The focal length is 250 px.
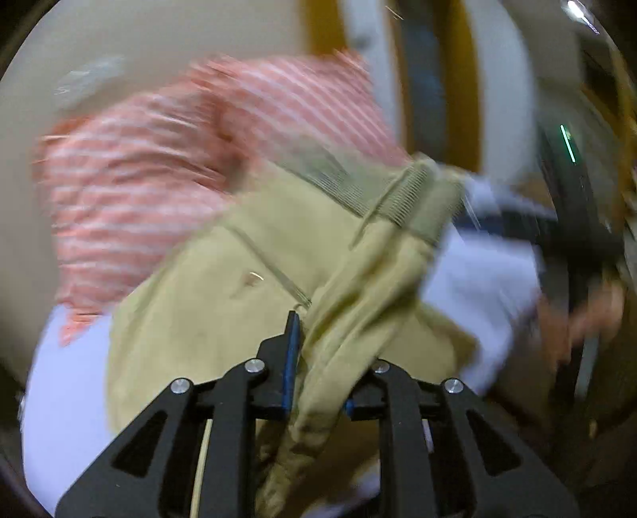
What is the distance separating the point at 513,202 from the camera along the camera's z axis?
0.12m

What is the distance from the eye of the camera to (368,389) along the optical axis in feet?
0.23

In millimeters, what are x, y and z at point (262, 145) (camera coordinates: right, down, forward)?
(-127, -263, 500)

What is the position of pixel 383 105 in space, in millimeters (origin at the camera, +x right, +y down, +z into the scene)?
(232, -551, 718)

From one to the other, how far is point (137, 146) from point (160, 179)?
94mm

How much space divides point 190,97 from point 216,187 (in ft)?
0.73

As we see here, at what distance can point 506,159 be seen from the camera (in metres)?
1.34

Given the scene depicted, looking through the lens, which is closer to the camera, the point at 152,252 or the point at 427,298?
the point at 427,298

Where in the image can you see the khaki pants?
(223, 303)

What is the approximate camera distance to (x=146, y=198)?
0.36 meters

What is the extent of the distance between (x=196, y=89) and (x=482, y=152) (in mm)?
1740

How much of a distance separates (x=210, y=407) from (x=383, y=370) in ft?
0.19

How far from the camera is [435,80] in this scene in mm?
1119

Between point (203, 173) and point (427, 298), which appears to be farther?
point (203, 173)

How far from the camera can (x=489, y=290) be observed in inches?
9.18

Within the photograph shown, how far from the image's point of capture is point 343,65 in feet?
1.59

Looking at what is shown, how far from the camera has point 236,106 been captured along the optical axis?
1.530ft

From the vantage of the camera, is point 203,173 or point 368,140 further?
point 368,140
